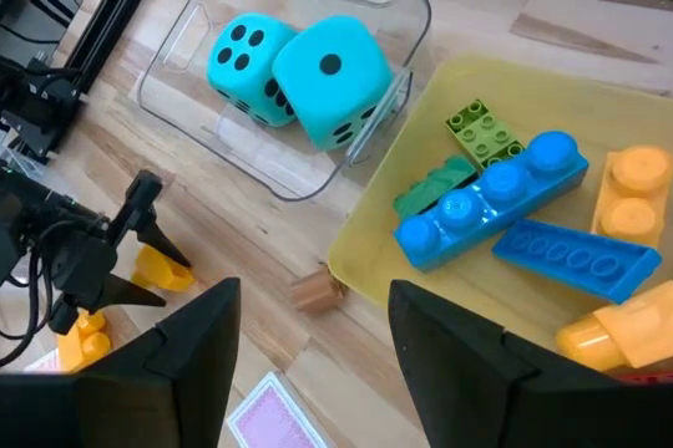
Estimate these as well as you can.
The up/down offset of the chunky orange-yellow plastic brick at (639, 167) from the tool axis, in the tool frame, is 7 millimeters up.
The lateral shift required before the jaws line up with the chunky orange-yellow plastic brick at (639, 167) is 191 millimeters right.
The small blue brick at (603, 265) lies roughly 198 millimeters from the fingertips.
Measured along the approach axis, the fingertips are short of the chunky orange-yellow plastic brick at (639, 167) by 127 millimeters.
